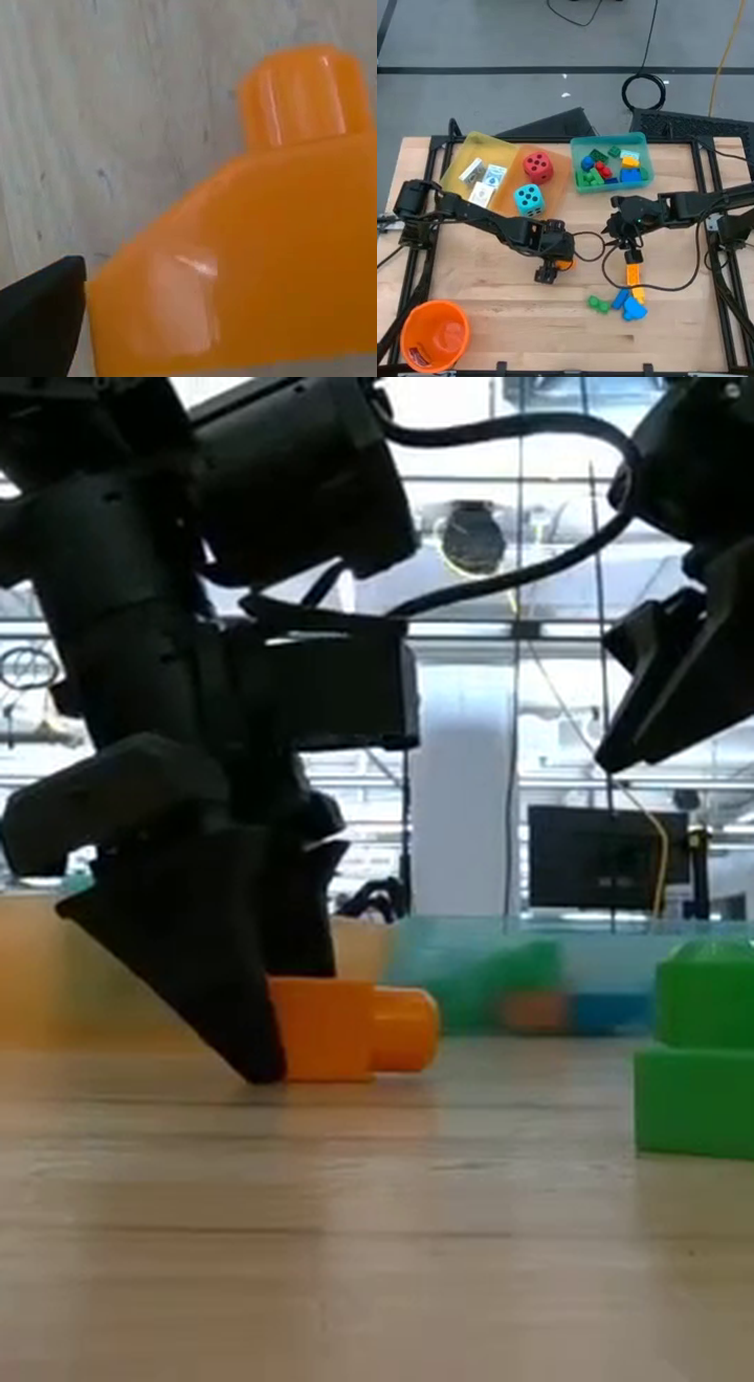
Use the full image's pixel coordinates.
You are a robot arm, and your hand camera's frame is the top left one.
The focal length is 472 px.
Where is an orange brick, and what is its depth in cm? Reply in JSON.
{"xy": [274, 263], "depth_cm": 8.5}
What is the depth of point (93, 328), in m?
0.093
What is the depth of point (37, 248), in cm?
12.2
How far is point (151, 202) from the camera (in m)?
0.118
